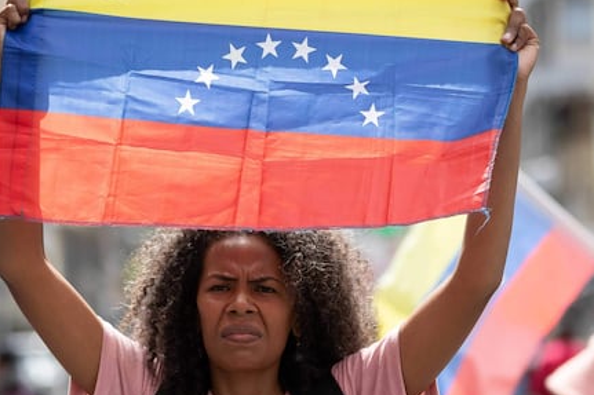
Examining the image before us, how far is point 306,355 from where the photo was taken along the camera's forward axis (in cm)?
431

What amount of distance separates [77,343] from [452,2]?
1078 millimetres

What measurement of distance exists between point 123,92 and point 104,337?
53 cm

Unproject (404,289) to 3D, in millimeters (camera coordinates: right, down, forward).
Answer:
(367, 315, 7039)

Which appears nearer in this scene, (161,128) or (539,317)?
(161,128)

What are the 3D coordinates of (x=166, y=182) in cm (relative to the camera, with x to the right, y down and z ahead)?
(-28, -3, 438)

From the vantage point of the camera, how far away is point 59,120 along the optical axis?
4.33 m

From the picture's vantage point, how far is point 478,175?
14.1 feet

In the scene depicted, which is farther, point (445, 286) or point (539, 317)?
point (539, 317)

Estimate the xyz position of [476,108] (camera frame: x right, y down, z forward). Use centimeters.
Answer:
(38, -19, 438)

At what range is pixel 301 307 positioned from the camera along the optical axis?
14.2ft

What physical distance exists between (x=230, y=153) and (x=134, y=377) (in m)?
0.53

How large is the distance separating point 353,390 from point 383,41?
0.76 meters

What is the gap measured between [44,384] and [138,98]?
3785cm

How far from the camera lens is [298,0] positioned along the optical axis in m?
4.40

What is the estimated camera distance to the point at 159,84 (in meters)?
4.42

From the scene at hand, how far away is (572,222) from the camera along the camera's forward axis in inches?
288

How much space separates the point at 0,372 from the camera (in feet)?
52.1

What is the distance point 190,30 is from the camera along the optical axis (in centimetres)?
439

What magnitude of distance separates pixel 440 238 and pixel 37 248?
287cm
